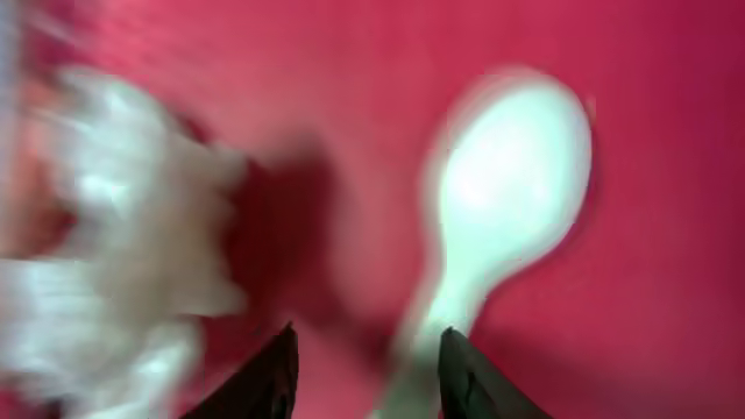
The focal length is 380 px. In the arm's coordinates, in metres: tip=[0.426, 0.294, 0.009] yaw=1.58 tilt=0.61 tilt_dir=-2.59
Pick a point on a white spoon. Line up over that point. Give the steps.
White spoon: pixel (506, 187)
Going straight down, the gripper lands at: (389, 330)
Offset right in the picture ≈ 0.033 m
Offset up in the picture ≈ 0.042 m
Picture right, in the arm's axes = (cos(yaw), sin(yaw)) = (cos(1.58), sin(1.58)) = (-0.009, 1.000)
Picture up, in the arm's axes = (-sin(yaw), cos(yaw)) = (-1.000, -0.009)
Move = offset right × picture right + offset up × picture up = 0.033 × (-0.009, 1.000) + 0.042 × (-1.000, -0.009) = (-0.042, 0.033) m
Target = tip + move = (0.426, 0.294) + (-0.042, 0.033) = (0.384, 0.327) m
Length of the move = √((-0.042)² + 0.033²) = 0.053 m
Lined up before the move (within 0.02 m)? 0.053 ≥ 0.02, so no
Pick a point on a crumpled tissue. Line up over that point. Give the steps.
Crumpled tissue: pixel (129, 256)
Going straight down, the gripper lands at: (389, 330)
Offset right in the picture ≈ -0.062 m
Offset up in the picture ≈ 0.022 m
Picture right, in the arm's axes = (cos(yaw), sin(yaw)) = (cos(1.58), sin(1.58)) = (-0.009, 1.000)
Picture up, in the arm's axes = (-sin(yaw), cos(yaw)) = (-1.000, -0.009)
Move = offset right × picture right + offset up × picture up = -0.062 × (-0.009, 1.000) + 0.022 × (-1.000, -0.009) = (-0.021, -0.062) m
Target = tip + move = (0.426, 0.294) + (-0.021, -0.062) = (0.405, 0.232) m
Length of the move = √((-0.021)² + (-0.062)²) = 0.065 m
Lined up before the move (within 0.02 m)? 0.065 ≥ 0.02, so no
